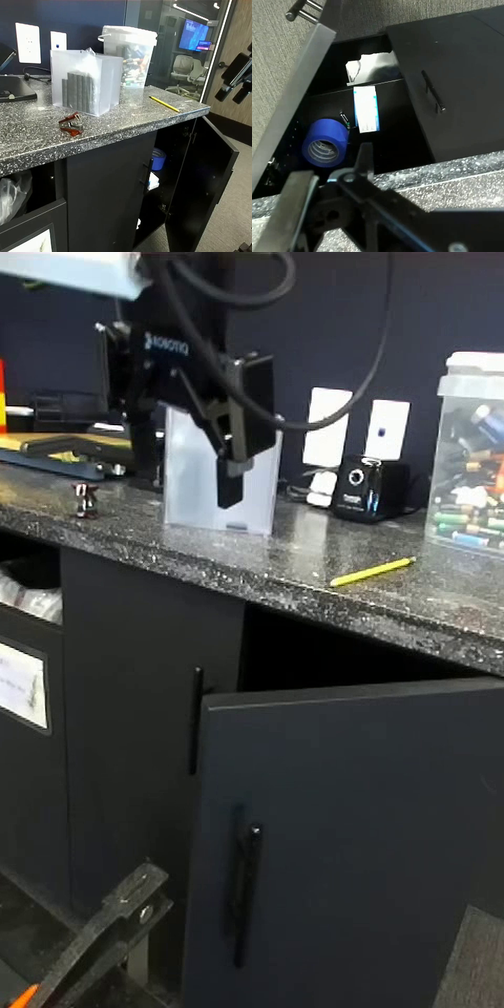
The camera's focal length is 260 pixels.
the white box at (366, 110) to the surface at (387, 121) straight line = 7.3 centimeters.
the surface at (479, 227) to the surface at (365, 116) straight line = 59.8 centimeters.
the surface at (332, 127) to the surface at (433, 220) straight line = 62.8 centimeters.
